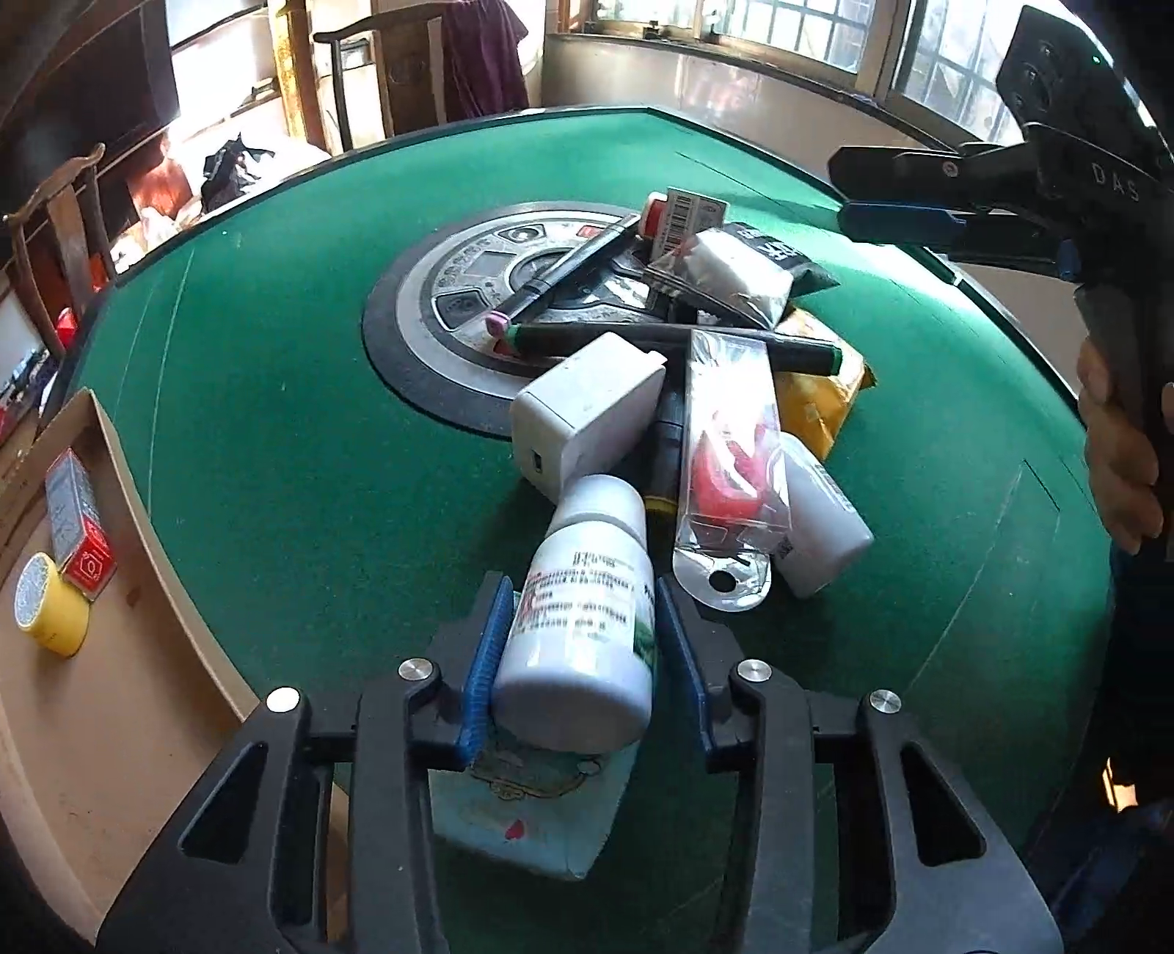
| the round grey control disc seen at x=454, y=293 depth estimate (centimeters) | 23 |
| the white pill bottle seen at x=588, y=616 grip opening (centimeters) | 3 |
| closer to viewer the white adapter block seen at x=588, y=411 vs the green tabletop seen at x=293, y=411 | white adapter block |
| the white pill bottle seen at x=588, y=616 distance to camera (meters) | 0.09 |
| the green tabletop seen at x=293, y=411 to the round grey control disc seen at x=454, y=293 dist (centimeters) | 11 |
